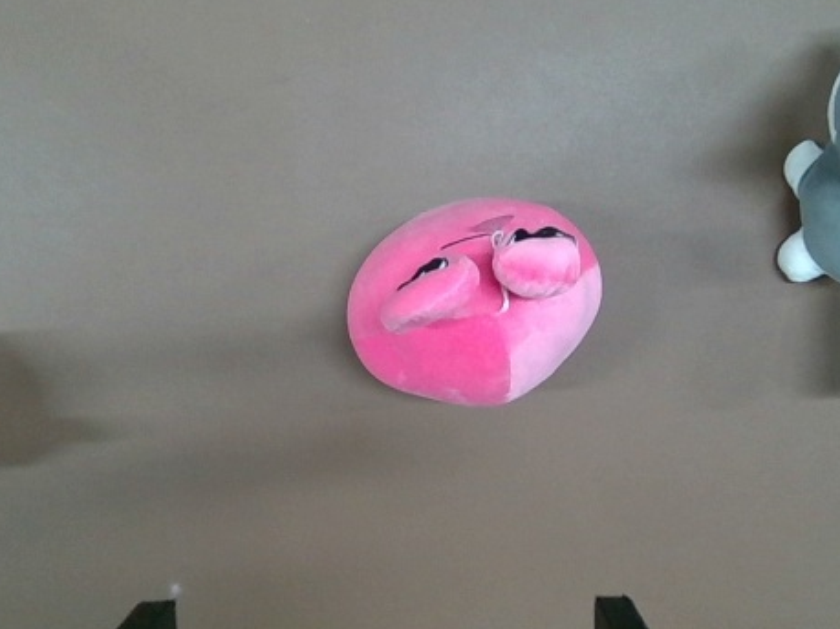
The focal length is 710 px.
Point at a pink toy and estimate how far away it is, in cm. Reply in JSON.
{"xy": [476, 297], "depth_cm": 43.7}
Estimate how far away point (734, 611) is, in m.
0.649
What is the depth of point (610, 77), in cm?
56.1
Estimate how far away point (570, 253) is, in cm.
40.6
